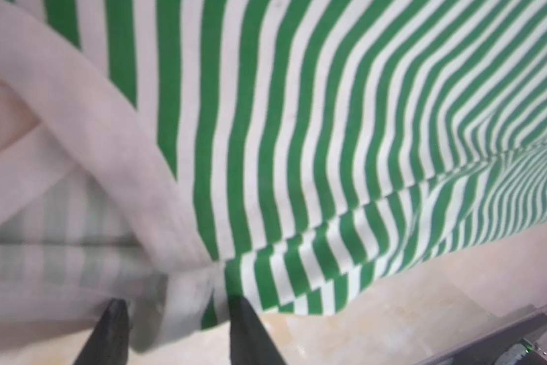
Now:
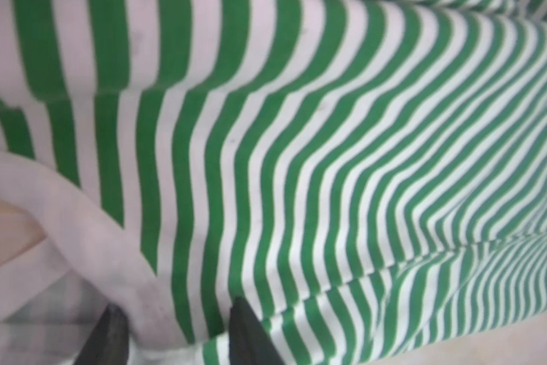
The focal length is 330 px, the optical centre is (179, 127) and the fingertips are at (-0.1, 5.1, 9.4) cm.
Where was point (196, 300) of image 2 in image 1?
[221, 212]
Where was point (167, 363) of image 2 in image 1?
[185, 282]
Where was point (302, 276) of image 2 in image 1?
[340, 189]
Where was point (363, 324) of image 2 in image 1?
[398, 238]
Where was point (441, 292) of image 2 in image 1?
[466, 204]
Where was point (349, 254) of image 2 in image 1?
[391, 165]
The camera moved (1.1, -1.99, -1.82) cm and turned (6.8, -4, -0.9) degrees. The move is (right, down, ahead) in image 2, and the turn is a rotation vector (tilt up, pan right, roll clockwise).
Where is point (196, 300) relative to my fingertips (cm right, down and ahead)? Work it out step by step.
Same point in image 1: (221, 212)
Lens distortion: small, but non-square pixels can throw off triangulation
Depth by eye ≈ 10.1 cm
Right of the camera ≈ 0.5 cm
Down from the camera ≈ 5.0 cm
From the fingertips = (right, down, depth) − fingertips = (0.5, 5.0, 10.1) − (-0.1, 5.1, 9.4) = (0.6, -0.1, 0.7) cm
Would closing now pinch that exact spot? maybe
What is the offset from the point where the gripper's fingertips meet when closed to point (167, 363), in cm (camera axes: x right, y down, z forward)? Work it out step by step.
Same point in image 1: (185, 282)
Lens distortion: small
Corrected for the turn = (185, 282) rotated by (-6.8, 4, 0.9) degrees = (206, 334)
Shift in x = 206 − 167 = 39 px
Pixels from centre = 206 − 179 = 27 px
Depth = (focal length × move right − pixels from centre × move ahead) ÷ shift = (330 × 1.1 − 27 × (-1.82)) ÷ 39 = (363 − (-49.14)) ÷ 39 = 412.14 ÷ 39 = 10.6 cm
Right of the camera ≈ -0.4 cm
Down from the camera ≈ 7.1 cm
From the fingertips = (right, down, depth) − fingertips = (-0.4, 7.1, 10.6) − (-0.1, 5.1, 9.4) = (-0.3, 2.0, 1.2) cm
Would closing now pinch that exact spot? no
